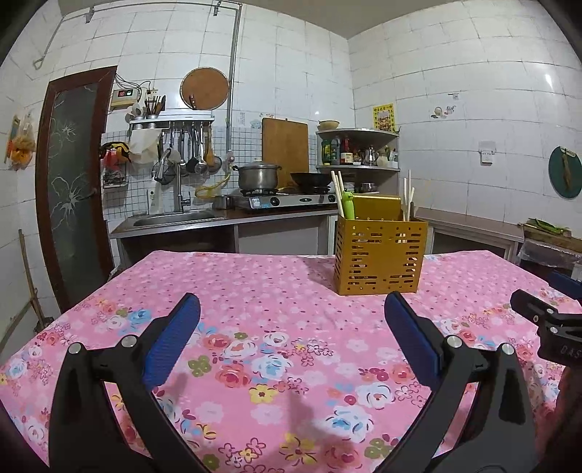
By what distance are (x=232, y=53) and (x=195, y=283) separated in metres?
1.824

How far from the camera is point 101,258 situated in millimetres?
1158

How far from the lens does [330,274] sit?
0.441 metres

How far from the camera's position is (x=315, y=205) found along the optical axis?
4.622 feet

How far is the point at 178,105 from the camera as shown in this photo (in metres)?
1.252

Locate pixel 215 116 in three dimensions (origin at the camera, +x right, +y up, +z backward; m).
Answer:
(-0.546, 0.835, -1.405)

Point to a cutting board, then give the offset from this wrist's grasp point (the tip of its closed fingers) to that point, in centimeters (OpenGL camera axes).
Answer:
(286, 145), offset (-3.8, 74.2, -161.2)

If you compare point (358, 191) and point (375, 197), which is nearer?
point (375, 197)

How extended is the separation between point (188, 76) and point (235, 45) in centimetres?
50.0

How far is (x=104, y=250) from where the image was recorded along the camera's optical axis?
1167 millimetres

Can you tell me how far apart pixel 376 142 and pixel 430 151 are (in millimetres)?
533

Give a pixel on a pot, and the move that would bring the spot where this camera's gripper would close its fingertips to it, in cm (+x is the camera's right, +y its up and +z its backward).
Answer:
(259,177), offset (-18.3, 35.8, -115.7)

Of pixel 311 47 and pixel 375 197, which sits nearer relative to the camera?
pixel 375 197

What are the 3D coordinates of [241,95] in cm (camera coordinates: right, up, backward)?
(-37.9, 105.1, -148.0)

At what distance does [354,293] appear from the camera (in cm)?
36.3

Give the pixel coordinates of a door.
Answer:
(73,181)

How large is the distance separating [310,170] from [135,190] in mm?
1436

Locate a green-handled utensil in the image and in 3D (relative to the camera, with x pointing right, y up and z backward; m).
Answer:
(348, 205), at (0.102, 0.047, -0.390)

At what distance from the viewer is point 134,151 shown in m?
1.035

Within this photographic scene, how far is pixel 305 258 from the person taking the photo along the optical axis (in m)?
0.524

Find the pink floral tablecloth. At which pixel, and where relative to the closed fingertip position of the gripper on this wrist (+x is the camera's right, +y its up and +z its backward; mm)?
[254, 291], offset (-62, -66, -239)

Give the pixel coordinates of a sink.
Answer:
(174, 218)

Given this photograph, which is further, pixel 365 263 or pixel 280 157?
pixel 280 157
